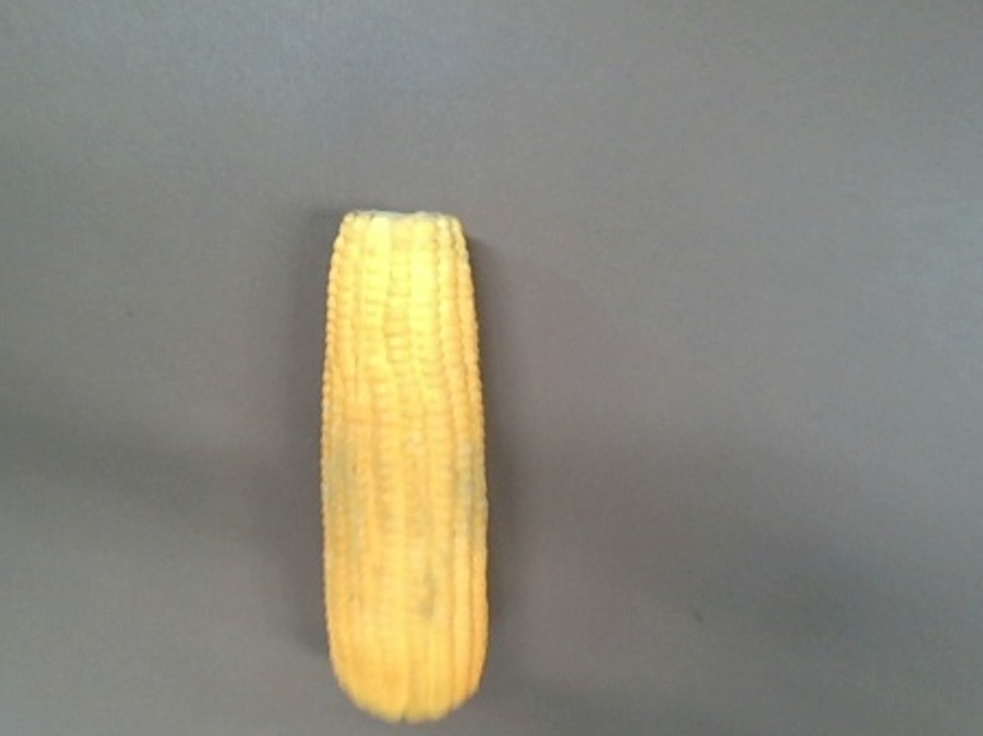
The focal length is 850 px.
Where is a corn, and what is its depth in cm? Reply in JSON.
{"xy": [404, 510], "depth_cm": 23.8}
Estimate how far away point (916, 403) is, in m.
0.271
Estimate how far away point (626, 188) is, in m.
0.256
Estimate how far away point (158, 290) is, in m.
0.271
